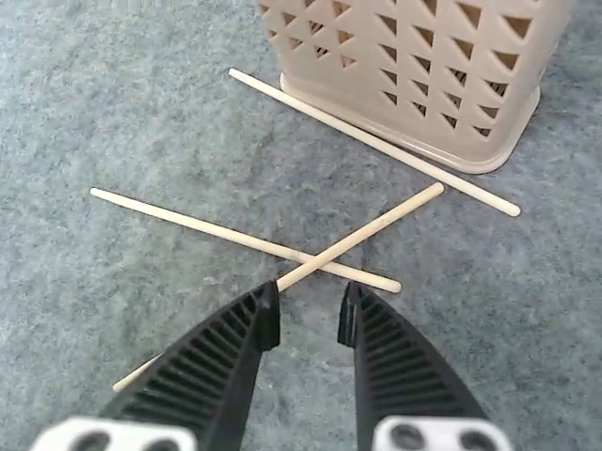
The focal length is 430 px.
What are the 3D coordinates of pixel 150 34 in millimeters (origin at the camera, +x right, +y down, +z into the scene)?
(-107, -138, 315)

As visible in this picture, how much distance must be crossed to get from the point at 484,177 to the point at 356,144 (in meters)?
0.069

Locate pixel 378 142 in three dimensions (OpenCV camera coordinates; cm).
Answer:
(4.4, -4.3, 23.0)

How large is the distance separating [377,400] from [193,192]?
0.196 meters

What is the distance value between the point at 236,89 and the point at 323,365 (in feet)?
0.582

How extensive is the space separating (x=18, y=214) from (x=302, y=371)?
8.58 inches

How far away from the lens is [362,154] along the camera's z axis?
23.8 centimetres

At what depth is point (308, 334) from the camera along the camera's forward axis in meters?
0.212

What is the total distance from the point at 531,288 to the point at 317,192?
11.5 centimetres

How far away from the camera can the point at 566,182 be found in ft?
0.682

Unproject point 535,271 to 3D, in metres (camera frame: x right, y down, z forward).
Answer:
(0.110, 0.023, 0.198)

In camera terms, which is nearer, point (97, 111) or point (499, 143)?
point (499, 143)

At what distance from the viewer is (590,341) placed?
7.21 inches

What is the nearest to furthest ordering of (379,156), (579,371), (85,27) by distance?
(579,371)
(379,156)
(85,27)

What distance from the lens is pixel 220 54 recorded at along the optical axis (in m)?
0.290

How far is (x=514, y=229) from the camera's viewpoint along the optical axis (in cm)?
20.6

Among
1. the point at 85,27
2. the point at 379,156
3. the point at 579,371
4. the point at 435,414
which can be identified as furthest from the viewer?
the point at 85,27

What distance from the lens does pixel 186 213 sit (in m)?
0.253

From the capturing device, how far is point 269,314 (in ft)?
0.398

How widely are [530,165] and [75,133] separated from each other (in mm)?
285

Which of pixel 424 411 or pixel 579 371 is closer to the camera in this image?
pixel 424 411

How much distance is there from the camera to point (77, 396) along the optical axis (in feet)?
0.753
